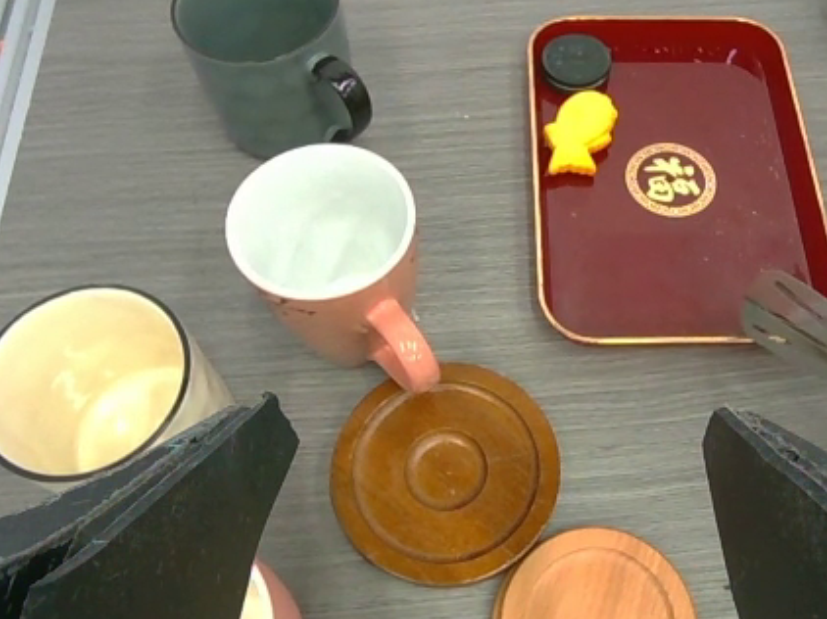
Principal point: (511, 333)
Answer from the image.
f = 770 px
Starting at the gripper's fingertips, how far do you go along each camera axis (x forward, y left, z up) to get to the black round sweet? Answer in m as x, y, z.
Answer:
(0.346, -0.046, 0.195)
